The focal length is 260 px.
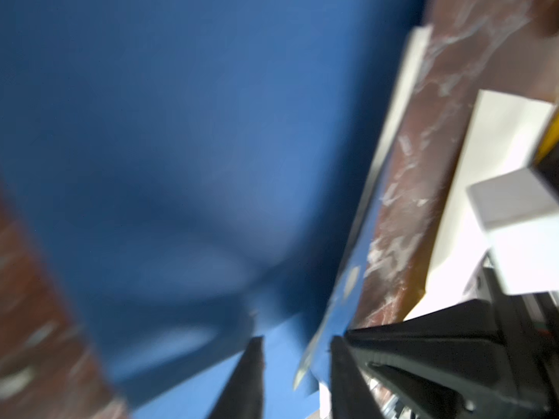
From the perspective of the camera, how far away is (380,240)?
0.137m

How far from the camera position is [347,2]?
0.068 metres

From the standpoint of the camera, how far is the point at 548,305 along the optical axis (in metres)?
0.118

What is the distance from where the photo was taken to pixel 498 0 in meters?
0.107

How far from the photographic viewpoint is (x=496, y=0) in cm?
10.6

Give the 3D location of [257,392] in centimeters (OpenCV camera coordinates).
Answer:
(-0.6, 5.3, 8.1)

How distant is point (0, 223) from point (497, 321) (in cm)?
17.7

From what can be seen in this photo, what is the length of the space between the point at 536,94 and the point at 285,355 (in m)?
0.255

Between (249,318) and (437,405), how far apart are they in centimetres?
12.2

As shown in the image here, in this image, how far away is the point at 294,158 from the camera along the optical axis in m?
0.081

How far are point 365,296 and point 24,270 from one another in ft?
0.489

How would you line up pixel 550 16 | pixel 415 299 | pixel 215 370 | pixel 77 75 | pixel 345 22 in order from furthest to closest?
pixel 415 299
pixel 550 16
pixel 215 370
pixel 345 22
pixel 77 75

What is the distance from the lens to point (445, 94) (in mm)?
114

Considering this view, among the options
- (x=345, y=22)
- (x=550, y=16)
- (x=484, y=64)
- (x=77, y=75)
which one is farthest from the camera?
(x=550, y=16)

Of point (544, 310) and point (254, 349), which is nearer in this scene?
point (254, 349)

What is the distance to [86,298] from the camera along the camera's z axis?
0.063 metres

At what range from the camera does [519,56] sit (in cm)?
14.3

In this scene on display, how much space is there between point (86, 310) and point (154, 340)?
0.072 feet

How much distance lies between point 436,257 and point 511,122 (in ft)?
0.352

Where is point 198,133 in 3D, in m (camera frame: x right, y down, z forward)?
(-0.019, -0.017, 0.061)

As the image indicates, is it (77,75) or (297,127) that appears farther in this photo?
(297,127)

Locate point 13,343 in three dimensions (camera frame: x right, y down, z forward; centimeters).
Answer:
(-5.6, 2.7, 5.9)

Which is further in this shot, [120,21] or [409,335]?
[409,335]
